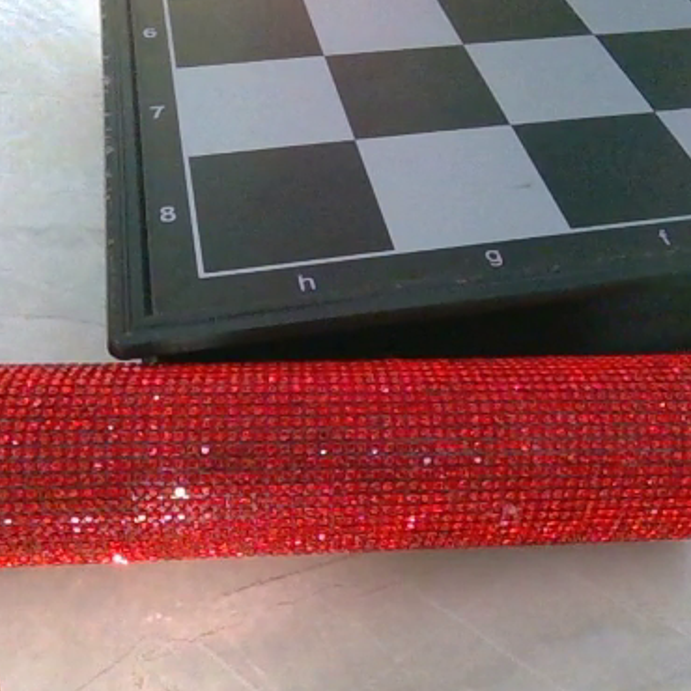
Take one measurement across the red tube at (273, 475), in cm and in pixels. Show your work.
True size ~ 3.5 cm
Edge pixels: (272, 364), (275, 554)
Apparent size = sqrt((275 - 272)**2 + (554 - 364)**2) = 190 px
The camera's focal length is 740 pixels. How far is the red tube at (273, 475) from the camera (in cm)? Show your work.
Depth = focal length * true size / apparent size = 740 * 3.5 / 190 = 13.6 cm
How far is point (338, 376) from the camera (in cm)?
13.3
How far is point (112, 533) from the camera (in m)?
0.126
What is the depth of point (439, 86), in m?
0.192
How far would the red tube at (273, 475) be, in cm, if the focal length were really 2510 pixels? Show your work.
Depth = focal length * true size / apparent size = 2510 * 3.5 / 190 = 46.2 cm
